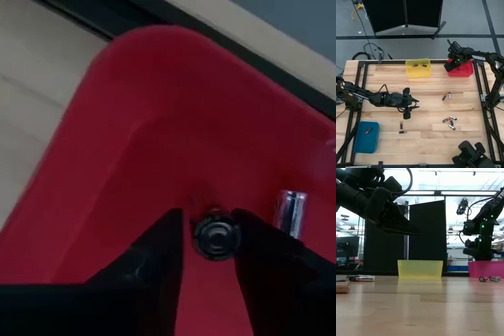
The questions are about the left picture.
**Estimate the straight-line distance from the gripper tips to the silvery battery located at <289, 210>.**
about 1.8 inches

